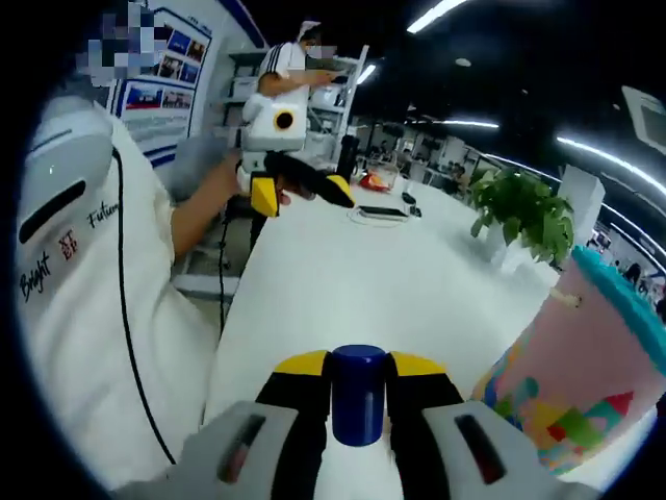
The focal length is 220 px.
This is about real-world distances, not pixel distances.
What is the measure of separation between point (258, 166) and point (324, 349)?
22.9 cm

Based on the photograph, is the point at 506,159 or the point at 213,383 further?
the point at 506,159

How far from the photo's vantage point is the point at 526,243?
0.415 meters

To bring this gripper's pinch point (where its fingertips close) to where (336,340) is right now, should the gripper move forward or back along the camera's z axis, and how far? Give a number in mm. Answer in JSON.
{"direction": "forward", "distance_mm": 121}

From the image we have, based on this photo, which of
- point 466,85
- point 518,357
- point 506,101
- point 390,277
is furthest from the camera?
point 466,85

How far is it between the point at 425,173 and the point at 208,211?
6.306 meters

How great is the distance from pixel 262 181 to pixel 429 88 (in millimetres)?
4918

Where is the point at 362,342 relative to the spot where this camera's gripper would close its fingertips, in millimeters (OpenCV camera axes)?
(3, 53, 126)

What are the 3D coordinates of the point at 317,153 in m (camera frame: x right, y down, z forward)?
(-0.364, -1.106, 2.205)

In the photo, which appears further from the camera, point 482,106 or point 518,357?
point 482,106

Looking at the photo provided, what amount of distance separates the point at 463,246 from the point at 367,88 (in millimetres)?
2102

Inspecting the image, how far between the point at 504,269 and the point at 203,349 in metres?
0.719

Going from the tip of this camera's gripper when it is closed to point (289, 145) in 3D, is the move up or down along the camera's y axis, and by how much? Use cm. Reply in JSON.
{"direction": "up", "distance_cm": 19.1}

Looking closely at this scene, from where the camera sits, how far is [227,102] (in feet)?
5.383

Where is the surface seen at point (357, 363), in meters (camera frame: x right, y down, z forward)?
(0.003, 0.055, 0.101)

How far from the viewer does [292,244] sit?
1.387 ft

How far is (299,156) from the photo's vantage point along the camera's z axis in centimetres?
25.6

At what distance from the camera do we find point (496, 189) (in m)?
0.467

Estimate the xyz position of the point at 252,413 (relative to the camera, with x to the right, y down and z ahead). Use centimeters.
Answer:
(-3.1, 5.0, 5.0)

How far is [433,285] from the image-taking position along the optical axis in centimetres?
39.7

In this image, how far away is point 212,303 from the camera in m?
0.367

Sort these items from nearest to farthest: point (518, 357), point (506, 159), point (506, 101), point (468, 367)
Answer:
point (518, 357) → point (468, 367) → point (506, 101) → point (506, 159)

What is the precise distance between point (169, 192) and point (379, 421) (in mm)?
1955

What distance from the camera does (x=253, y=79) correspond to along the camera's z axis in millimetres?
1568

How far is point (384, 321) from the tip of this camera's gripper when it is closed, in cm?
17.3

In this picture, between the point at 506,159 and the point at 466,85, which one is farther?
the point at 506,159

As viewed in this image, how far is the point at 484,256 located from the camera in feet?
1.958
